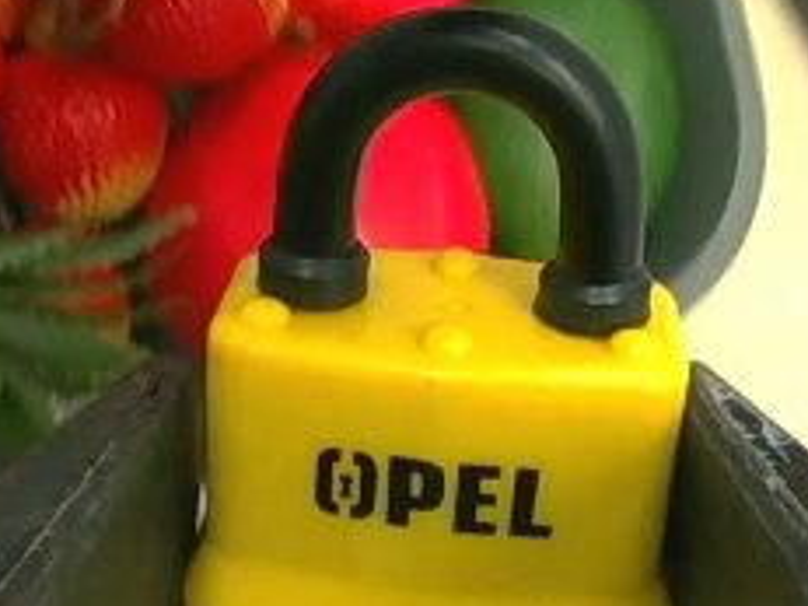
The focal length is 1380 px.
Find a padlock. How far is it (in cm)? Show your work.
Position in the image: (442, 429)
Edge pixels: (210, 342), (685, 369)
Size in pixels = √((685 - 210)² + (369 - 342)²) = 476 px
Physical size ≈ 4.3 cm
Distance from the camera = focal length × physical size / size in pixels = 1380 × 4.3 / 476 = 12.5 cm
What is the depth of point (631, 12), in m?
0.343
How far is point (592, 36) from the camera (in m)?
0.332
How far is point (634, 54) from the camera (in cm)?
33.6
